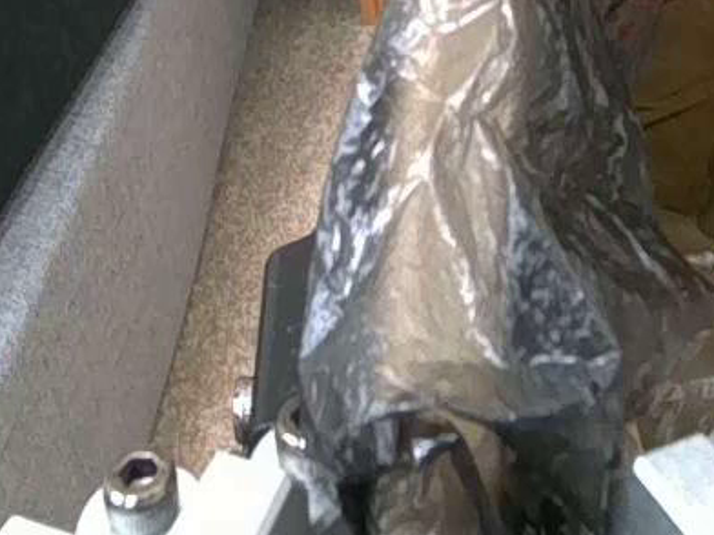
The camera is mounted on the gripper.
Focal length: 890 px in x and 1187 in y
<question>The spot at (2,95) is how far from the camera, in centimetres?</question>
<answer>36.0 cm</answer>
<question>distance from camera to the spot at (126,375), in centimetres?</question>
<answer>44.7 cm</answer>
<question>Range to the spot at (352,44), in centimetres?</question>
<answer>74.0 cm</answer>
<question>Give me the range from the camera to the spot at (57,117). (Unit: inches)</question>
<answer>15.8 in</answer>
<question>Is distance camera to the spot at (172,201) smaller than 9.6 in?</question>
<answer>nope</answer>
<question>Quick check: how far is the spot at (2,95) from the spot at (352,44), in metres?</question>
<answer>0.416 m</answer>
